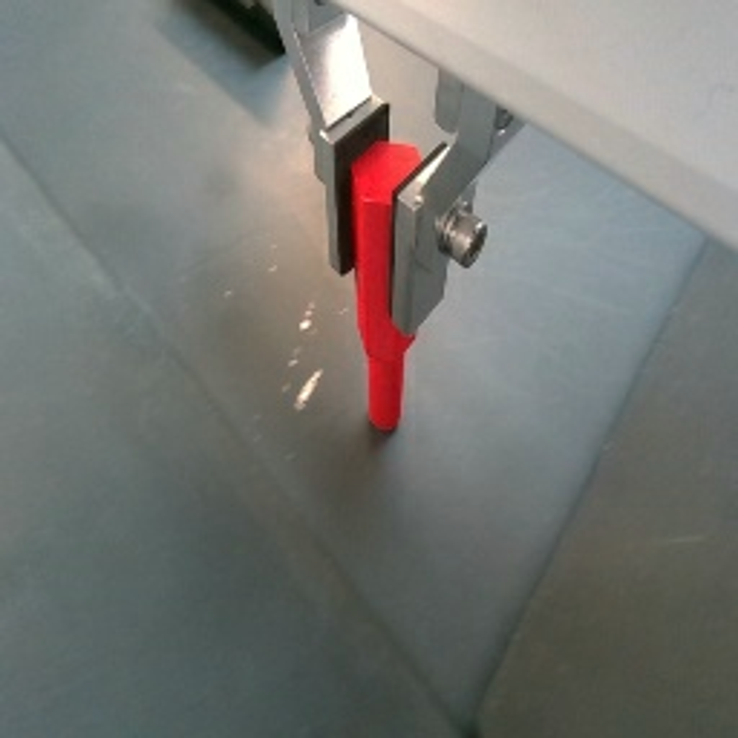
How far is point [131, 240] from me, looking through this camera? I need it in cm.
Approximately 25 cm.

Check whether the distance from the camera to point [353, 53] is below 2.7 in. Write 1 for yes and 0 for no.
0

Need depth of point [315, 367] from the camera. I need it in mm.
219 mm.

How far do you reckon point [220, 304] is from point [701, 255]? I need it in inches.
Best guess: 10 in.

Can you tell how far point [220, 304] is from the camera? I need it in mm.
Roughly 233 mm.

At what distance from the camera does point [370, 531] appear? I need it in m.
It's about 0.19 m away.

